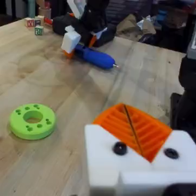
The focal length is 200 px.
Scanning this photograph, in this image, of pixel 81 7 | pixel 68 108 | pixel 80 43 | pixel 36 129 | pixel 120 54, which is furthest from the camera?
pixel 120 54

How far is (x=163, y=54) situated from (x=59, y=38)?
1.437 ft

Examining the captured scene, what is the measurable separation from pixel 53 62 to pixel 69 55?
0.208 ft

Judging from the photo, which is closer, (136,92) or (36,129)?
(36,129)

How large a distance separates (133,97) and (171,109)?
95 millimetres

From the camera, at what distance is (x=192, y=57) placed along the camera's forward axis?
41.8 centimetres

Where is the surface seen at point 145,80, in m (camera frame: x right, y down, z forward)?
(0.145, -0.053, 0.631)

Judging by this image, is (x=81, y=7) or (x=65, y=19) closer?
(x=81, y=7)

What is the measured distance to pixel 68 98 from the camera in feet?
1.57

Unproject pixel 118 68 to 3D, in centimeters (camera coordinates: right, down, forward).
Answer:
(6.6, -9.6, 66.7)

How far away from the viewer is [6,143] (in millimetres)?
334

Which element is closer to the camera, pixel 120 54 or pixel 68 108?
pixel 68 108

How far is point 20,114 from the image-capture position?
37.8cm

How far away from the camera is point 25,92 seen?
46.7 cm

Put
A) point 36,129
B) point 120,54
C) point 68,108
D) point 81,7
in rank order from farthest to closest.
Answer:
1. point 120,54
2. point 81,7
3. point 68,108
4. point 36,129

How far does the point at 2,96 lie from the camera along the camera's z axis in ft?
1.43

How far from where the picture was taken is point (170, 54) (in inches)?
34.40

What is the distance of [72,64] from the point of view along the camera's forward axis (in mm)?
633

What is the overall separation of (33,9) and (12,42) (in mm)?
278

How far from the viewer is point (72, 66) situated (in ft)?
2.06

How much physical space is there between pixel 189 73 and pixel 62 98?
0.914 ft

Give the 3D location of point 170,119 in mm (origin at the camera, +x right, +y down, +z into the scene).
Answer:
(167, 50, 482)

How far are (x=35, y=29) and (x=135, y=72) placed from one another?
0.43m
